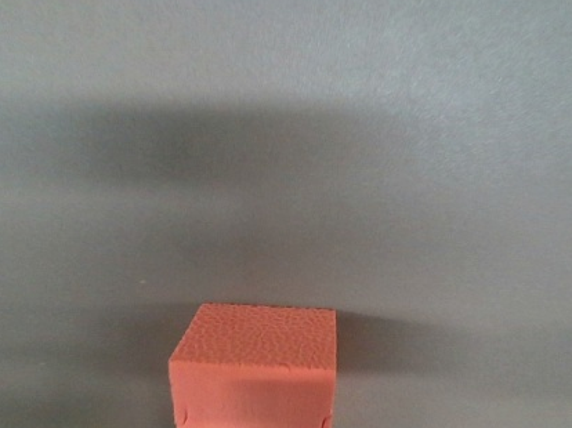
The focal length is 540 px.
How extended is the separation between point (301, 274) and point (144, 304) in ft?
0.25

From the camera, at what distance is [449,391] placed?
9.62 inches

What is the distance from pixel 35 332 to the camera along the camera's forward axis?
0.837ft

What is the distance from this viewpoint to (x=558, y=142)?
8.76 inches

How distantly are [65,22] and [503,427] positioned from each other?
0.878ft

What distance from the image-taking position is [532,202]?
22.7cm

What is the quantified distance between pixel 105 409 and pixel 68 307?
0.06 metres

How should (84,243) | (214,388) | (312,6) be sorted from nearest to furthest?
1. (214,388)
2. (312,6)
3. (84,243)

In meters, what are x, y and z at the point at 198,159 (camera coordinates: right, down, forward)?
(-0.038, -0.023, 0.236)

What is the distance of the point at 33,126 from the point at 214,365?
0.438ft

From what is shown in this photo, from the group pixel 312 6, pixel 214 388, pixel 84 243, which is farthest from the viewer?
pixel 84 243

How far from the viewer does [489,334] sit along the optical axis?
238 millimetres

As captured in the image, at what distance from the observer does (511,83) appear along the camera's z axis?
0.723 feet

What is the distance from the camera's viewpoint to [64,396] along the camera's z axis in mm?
260

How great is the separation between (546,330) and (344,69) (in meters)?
0.15

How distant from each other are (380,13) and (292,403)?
0.16 metres

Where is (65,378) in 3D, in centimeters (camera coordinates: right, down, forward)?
(-10.7, 8.1, 25.8)

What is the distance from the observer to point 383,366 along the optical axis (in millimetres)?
245

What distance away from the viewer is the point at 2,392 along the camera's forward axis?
26.2 centimetres

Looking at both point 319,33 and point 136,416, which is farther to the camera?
point 136,416

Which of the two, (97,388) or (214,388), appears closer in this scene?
(214,388)

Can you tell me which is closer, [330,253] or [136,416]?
[330,253]

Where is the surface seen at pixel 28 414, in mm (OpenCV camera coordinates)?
(-129, 101, 263)
